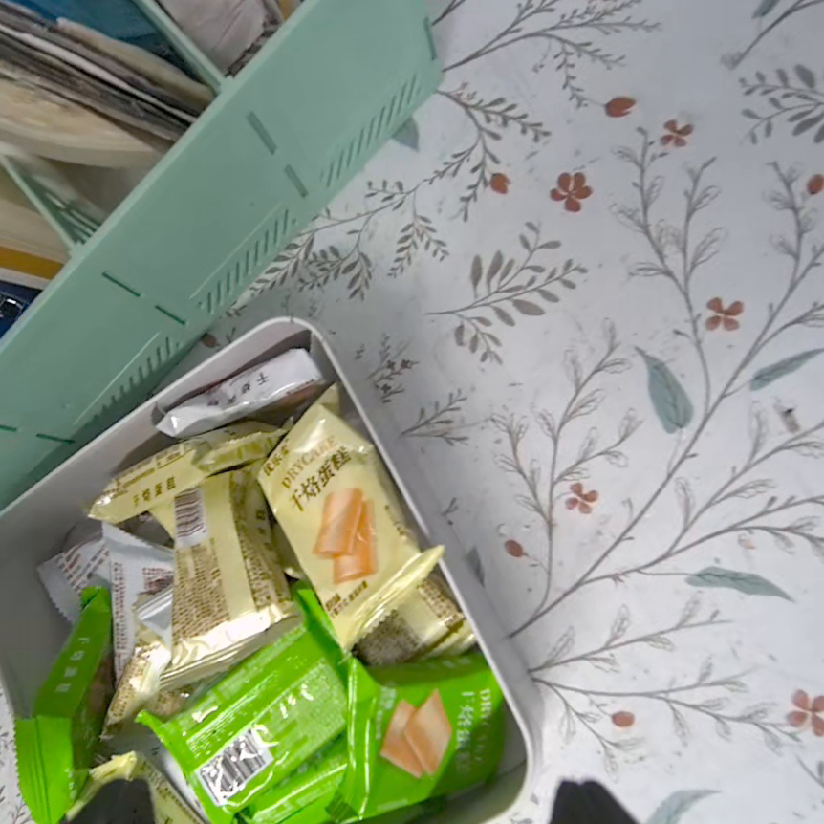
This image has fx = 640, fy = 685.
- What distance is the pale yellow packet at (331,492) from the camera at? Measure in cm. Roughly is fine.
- It's 24 centimetres away.
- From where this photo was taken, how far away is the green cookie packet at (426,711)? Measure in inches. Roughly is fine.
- Roughly 9 inches.
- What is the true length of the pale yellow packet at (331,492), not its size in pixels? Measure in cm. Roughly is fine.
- I'd guess 8 centimetres.
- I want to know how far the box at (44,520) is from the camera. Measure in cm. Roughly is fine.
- It's about 30 centimetres away.
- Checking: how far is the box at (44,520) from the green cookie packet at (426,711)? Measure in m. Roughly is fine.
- Roughly 0.19 metres.
